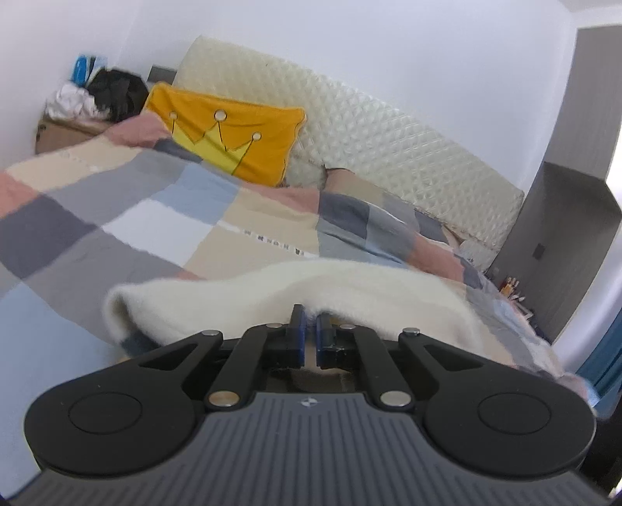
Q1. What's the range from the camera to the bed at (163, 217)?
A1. 51.1 cm

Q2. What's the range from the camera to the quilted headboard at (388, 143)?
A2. 113.9 cm

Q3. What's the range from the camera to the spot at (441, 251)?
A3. 94.2 cm

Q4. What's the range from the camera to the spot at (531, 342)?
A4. 72.2 cm

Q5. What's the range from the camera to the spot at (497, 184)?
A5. 120.0 cm

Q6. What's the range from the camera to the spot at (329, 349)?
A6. 9.8 cm

